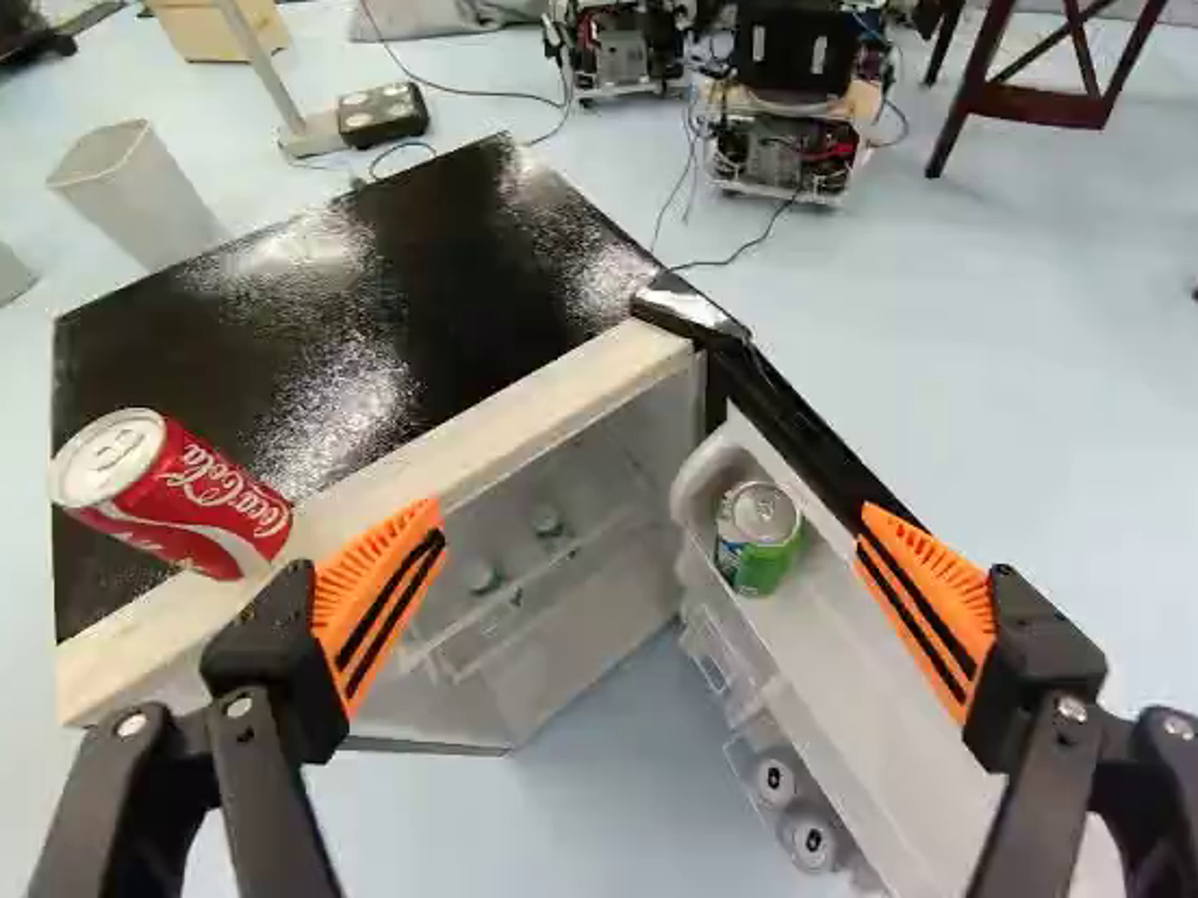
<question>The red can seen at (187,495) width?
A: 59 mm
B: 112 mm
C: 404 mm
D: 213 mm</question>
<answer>A: 59 mm</answer>
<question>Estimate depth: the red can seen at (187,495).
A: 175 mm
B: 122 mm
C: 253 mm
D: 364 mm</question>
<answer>C: 253 mm</answer>
